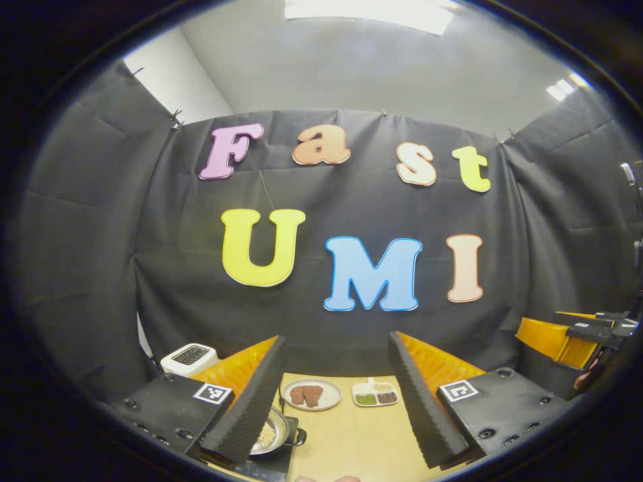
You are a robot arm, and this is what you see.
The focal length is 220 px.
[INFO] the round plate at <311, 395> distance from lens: 59 cm
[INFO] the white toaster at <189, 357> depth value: 55 cm
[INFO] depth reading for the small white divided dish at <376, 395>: 58 cm
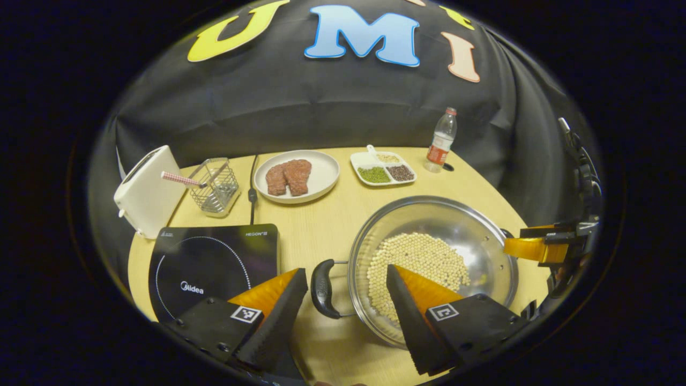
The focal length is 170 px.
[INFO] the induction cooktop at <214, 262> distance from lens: 18 cm
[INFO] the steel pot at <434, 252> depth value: 26 cm
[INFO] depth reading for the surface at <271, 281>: 11 cm
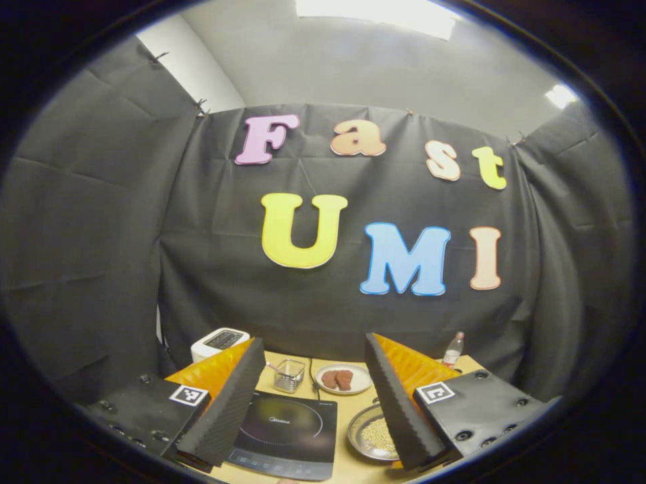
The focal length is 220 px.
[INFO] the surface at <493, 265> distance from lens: 81 cm
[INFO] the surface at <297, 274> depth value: 86 cm
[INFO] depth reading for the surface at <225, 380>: 8 cm
